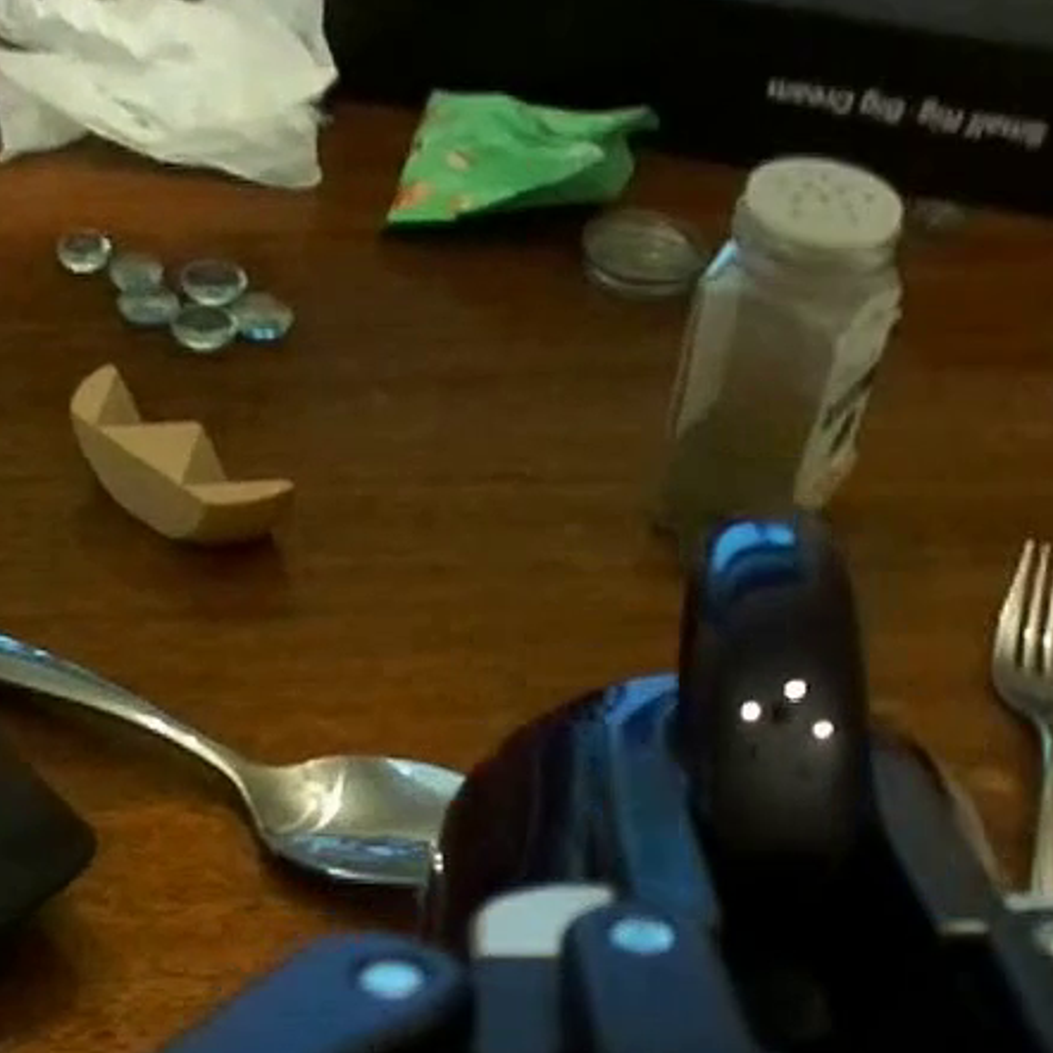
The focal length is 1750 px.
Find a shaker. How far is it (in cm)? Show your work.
Position in the image: (792, 346)
Opposite edges: (687, 328), (871, 386)
Apparent span = √((871 - 687)² + (386 - 328)²) = 193 px
Physical span ≈ 5.1 cm
Distance from the camera = focal length × physical span / apparent span = 1750 × 5.1 / 193 = 46.2 cm
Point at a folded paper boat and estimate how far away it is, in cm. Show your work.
Position in the image: (175, 477)
Opposite edges: (70, 408), (268, 536)
Apparent span = √((268 - 70)² + (536 - 408)²) = 236 px
Physical span ≈ 6.5 cm
Distance from the camera = focal length × physical span / apparent span = 1750 × 6.5 / 236 = 48.2 cm
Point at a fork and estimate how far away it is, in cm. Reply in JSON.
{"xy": [1039, 644], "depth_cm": 47.6}
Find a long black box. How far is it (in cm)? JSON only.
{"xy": [939, 86], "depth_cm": 61.9}
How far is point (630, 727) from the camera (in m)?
0.164
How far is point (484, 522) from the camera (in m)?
0.504
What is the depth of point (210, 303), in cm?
55.8
